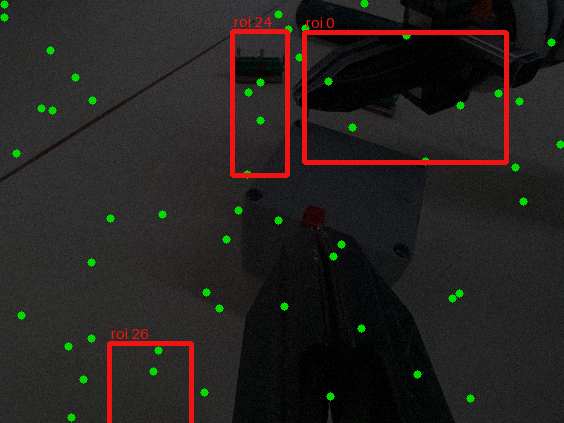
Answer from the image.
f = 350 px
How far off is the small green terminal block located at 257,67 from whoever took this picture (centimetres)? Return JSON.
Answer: {"result_cm": 31.5}
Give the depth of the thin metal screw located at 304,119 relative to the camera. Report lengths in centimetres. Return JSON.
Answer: {"result_cm": 19.1}
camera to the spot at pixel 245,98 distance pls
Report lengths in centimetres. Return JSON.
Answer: {"result_cm": 30.3}
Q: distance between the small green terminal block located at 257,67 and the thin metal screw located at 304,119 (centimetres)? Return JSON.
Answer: {"result_cm": 15.2}
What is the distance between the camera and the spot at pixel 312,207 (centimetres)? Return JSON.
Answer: {"result_cm": 15.4}
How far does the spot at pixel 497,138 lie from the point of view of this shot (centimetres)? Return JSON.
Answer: {"result_cm": 31.6}
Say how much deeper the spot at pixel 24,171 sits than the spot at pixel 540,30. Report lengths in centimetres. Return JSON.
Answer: {"result_cm": 3.7}
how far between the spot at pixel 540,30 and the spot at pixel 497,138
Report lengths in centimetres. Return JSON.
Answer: {"result_cm": 14.9}
